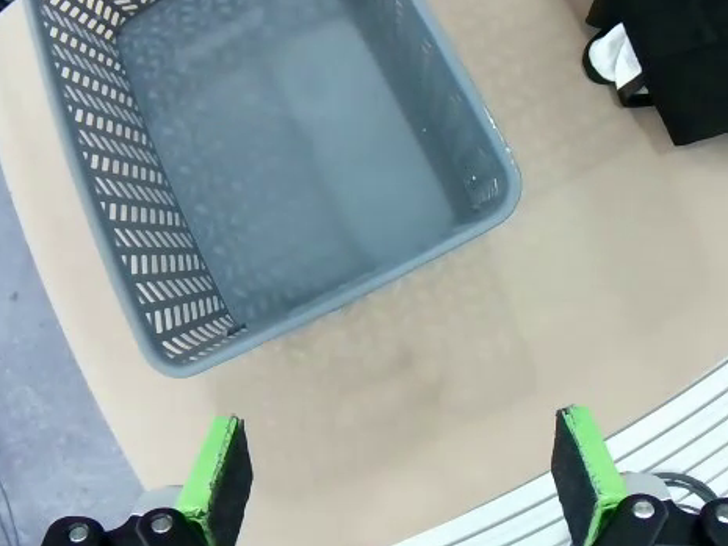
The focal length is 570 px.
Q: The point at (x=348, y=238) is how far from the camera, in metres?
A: 0.405
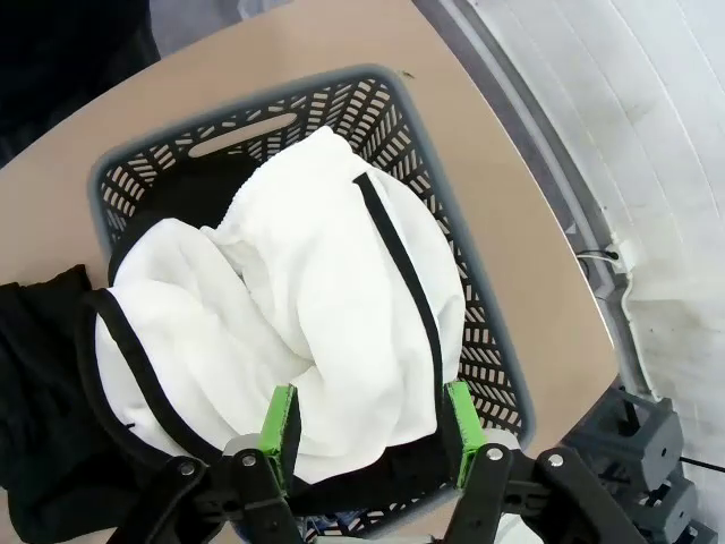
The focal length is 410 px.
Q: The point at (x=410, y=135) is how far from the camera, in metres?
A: 0.272
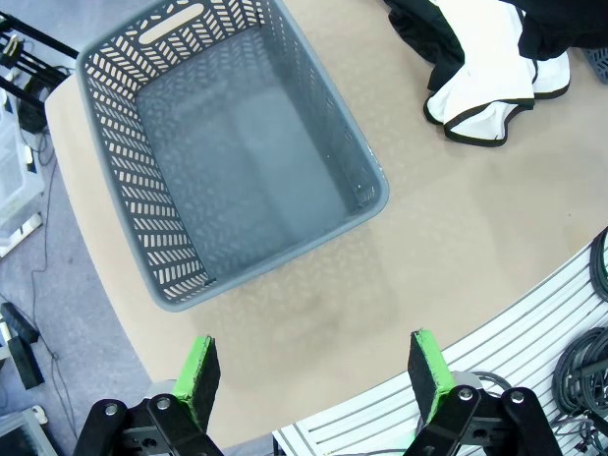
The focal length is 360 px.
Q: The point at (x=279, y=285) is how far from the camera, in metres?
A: 0.408
